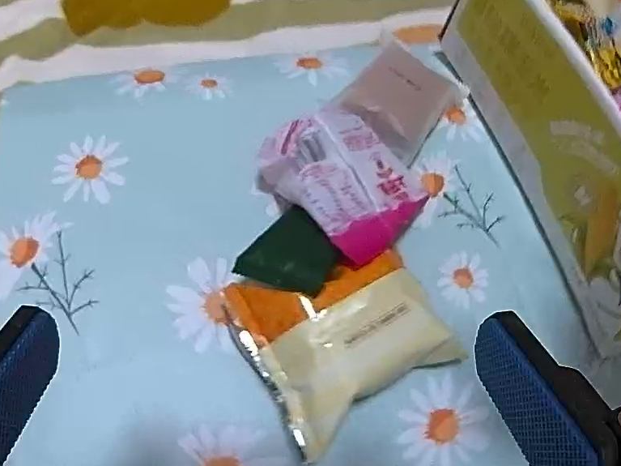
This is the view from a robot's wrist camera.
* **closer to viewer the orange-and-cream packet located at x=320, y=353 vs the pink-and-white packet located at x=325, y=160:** The orange-and-cream packet
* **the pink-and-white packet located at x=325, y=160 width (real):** 10 centimetres
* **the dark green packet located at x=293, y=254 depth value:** 26 centimetres
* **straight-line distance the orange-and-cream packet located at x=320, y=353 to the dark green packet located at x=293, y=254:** 6 centimetres
